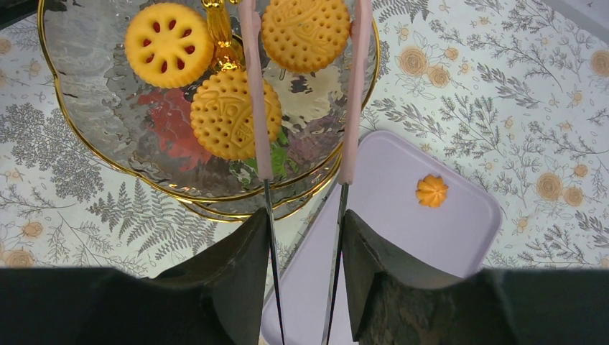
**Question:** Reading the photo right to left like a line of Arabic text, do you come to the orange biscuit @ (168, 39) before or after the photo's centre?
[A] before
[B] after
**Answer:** [B]

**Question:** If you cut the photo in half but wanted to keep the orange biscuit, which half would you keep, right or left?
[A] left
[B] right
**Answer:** [A]

